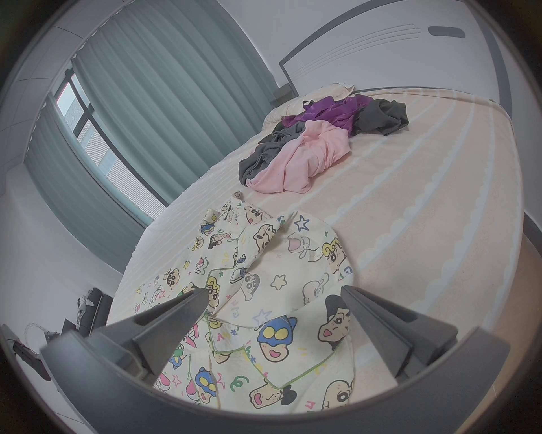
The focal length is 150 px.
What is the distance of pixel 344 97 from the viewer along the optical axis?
62.6 cm

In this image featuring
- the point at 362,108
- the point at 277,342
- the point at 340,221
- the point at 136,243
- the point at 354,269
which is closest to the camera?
the point at 277,342

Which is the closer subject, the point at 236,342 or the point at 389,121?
the point at 236,342

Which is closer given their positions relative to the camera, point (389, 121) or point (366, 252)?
point (366, 252)

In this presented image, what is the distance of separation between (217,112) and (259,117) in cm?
46.4

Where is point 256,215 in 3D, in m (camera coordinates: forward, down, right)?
(0.274, -0.003, -0.027)

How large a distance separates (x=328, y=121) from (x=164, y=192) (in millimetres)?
1724

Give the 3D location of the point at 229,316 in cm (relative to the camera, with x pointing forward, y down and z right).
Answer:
(18.1, 14.2, -5.9)

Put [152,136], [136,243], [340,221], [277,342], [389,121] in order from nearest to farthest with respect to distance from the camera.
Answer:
[277,342] < [340,221] < [389,121] < [152,136] < [136,243]

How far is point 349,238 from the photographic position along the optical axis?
172mm

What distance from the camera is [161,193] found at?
1418mm

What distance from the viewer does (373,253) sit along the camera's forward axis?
14.2 centimetres

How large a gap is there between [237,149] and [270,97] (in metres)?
0.880

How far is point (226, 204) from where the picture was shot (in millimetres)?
426

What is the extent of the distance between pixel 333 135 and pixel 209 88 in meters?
1.481

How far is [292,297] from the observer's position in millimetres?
159

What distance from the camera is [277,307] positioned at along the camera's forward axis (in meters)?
0.159

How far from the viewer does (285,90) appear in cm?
112.7

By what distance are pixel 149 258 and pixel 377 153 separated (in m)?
0.895

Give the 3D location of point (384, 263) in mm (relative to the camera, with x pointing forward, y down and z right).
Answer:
(128, 49, 123)

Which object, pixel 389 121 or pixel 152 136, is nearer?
pixel 389 121

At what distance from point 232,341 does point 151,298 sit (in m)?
0.334

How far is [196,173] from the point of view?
1.418 metres
